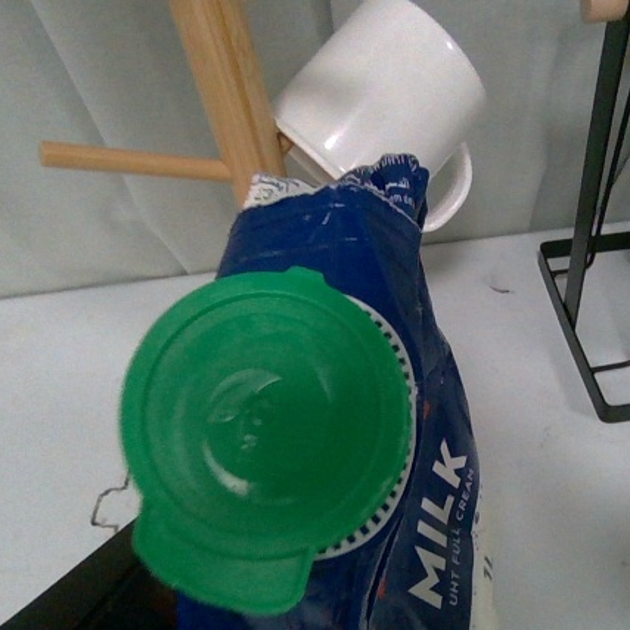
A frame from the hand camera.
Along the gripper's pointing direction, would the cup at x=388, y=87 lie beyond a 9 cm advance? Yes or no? Yes
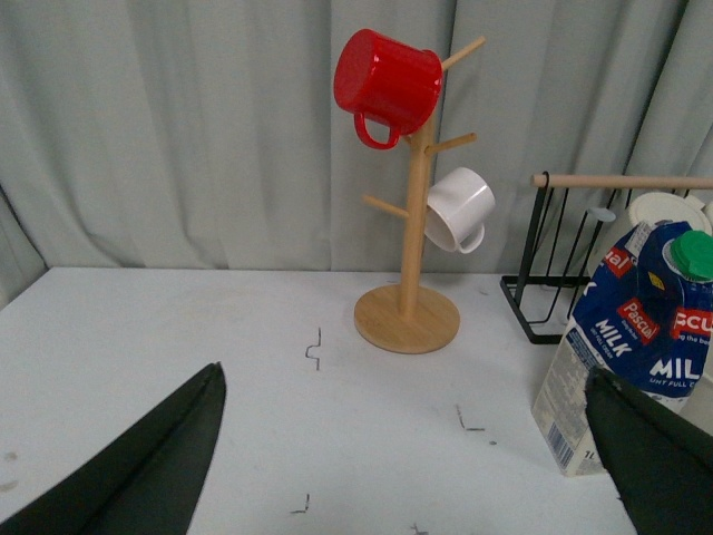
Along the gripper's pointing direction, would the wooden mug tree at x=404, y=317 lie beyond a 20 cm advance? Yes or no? Yes
